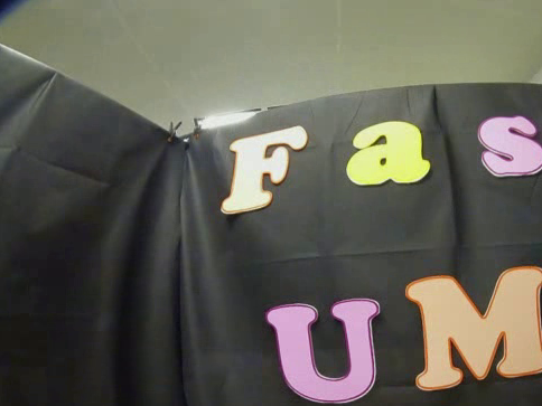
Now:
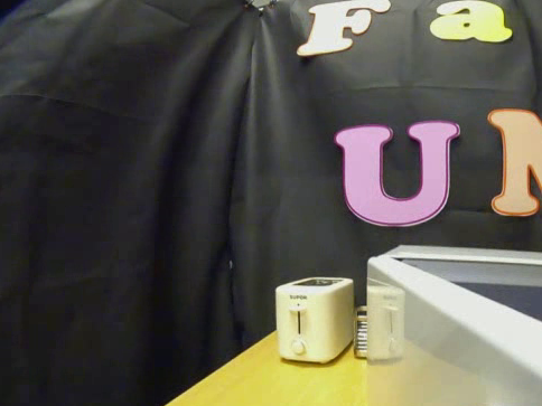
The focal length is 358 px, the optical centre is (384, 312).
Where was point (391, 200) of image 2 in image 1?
[325, 380]
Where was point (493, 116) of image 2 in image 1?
[410, 290]
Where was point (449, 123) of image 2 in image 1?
[369, 301]
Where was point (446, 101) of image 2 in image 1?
[366, 270]
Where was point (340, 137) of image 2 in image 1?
[271, 316]
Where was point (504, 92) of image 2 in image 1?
[423, 251]
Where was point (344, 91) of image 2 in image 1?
[269, 262]
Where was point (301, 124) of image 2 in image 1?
[235, 297]
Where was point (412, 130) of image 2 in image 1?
[335, 310]
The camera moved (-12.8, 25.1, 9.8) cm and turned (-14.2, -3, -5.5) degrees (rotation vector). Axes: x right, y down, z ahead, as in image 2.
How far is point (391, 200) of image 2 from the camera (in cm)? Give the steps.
In image 1: (325, 380)
Lens distortion: too large to triangulate
Depth by eye ≈ 80.2 cm
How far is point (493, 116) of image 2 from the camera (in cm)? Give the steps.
In image 1: (410, 290)
Lens distortion: too large to triangulate
Depth by eye ≈ 69.9 cm
